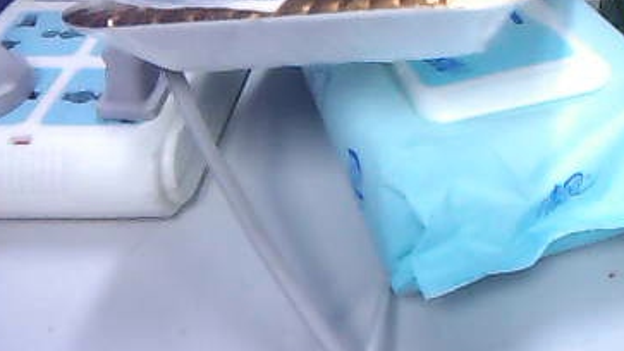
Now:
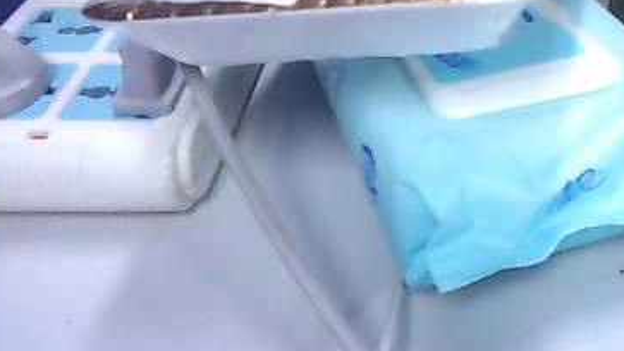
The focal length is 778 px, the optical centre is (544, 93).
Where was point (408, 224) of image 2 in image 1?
[394, 229]
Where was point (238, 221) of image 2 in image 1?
[223, 226]
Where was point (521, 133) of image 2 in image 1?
[509, 137]
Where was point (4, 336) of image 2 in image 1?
out of view
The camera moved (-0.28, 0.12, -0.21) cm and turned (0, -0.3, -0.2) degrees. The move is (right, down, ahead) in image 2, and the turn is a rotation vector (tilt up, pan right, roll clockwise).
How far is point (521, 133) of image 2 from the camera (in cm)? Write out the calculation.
Match in image 1: (509, 137)
Lens distortion: small
With the camera's turn undone = (509, 137) rotated by (0, 0.3, 0.2) degrees = (513, 137)
Shift in x = 513 - 521 = -8 px, too small to triangulate
Depth by eye ≈ 25.7 cm
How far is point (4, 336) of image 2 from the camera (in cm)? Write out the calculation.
Match in image 1: out of view, so can't triangulate
Depth by eye ≈ 24.2 cm
